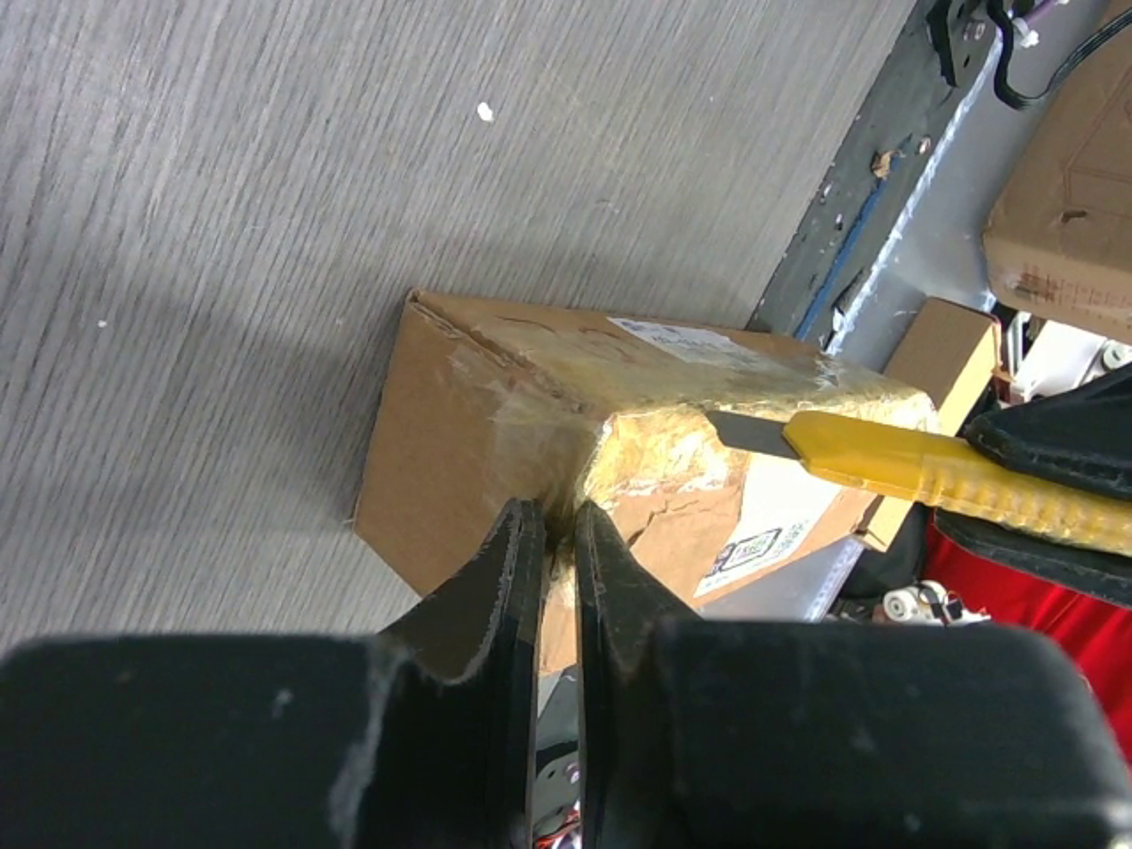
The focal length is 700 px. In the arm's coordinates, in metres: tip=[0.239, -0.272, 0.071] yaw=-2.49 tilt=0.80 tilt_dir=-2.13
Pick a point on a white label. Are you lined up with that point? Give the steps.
White label: at (787, 499)
Going straight down, the gripper lands at: (464, 450)
Offset right in the picture ≈ 0.094 m
Offset up in the picture ≈ -0.048 m
Picture right, in the arm's axes = (cos(yaw), sin(yaw)) = (cos(-2.49), sin(-2.49)) = (-0.795, -0.606)
Picture up, in the arm's axes = (-sin(yaw), cos(yaw)) = (0.606, -0.795)
Move = offset right × picture right + offset up × picture up = 0.094 × (-0.795, -0.606) + (-0.048) × (0.606, -0.795) = (-0.104, -0.019) m
Goal = tip + move = (0.239, -0.272) + (-0.104, -0.019) = (0.135, -0.291) m
Length of the move = √((-0.104)² + (-0.019)²) = 0.106 m
Lined up (within 0.02 m)? 0.106 ≥ 0.02, so no
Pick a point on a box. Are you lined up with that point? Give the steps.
Box: at (559, 407)
Going straight down, the gripper lands at: (464, 450)
Offset right in the picture ≈ 0.005 m
Offset up in the picture ≈ 0.023 m
Picture right, in the arm's axes = (cos(yaw), sin(yaw)) = (cos(-2.49), sin(-2.49)) = (-0.795, -0.606)
Picture up, in the arm's axes = (-sin(yaw), cos(yaw)) = (0.606, -0.795)
Move = offset right × picture right + offset up × picture up = 0.005 × (-0.795, -0.606) + 0.023 × (0.606, -0.795) = (0.010, -0.021) m
Goal = tip + move = (0.239, -0.272) + (0.010, -0.021) = (0.249, -0.293) m
Length of the move = √(0.010² + (-0.021)²) = 0.023 m
Lined up (within 0.02 m)? 0.023 ≥ 0.02, so no
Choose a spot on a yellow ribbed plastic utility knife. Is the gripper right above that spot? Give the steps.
Yellow ribbed plastic utility knife: at (933, 469)
Going straight down, the gripper lands at: (464, 450)
Offset right in the picture ≈ 0.054 m
Offset up in the picture ≈ 0.013 m, after correcting for the viewing angle (in raw pixels, the point is below the landing spot)
Picture right, in the arm's axes = (cos(yaw), sin(yaw)) = (cos(-2.49), sin(-2.49)) = (-0.795, -0.606)
Picture up, in the arm's axes = (-sin(yaw), cos(yaw)) = (0.606, -0.795)
Move = offset right × picture right + offset up × picture up = 0.054 × (-0.795, -0.606) + 0.013 × (0.606, -0.795) = (-0.035, -0.043) m
Goal = tip + move = (0.239, -0.272) + (-0.035, -0.043) = (0.204, -0.315) m
Length of the move = √((-0.035)² + (-0.043)²) = 0.055 m
Lined up (within 0.02 m)? 0.055 ≥ 0.02, so no
